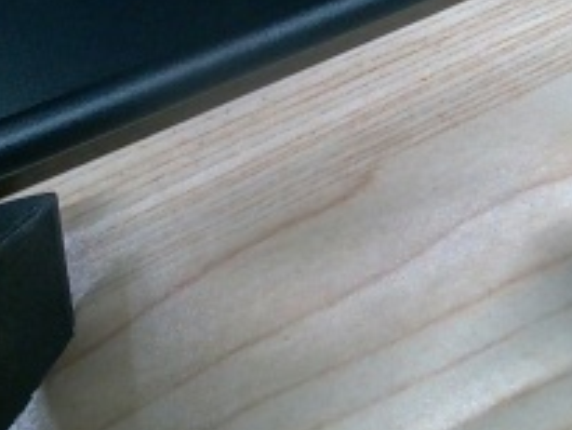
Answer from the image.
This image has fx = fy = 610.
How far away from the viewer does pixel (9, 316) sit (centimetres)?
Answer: Around 7.7 centimetres.
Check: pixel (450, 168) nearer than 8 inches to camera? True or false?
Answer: True.
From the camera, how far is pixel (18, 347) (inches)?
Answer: Around 3.1 inches.
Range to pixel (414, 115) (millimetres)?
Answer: Around 135 millimetres.
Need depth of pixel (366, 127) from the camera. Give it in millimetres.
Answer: Around 134 millimetres.
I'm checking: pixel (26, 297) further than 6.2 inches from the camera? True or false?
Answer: False.
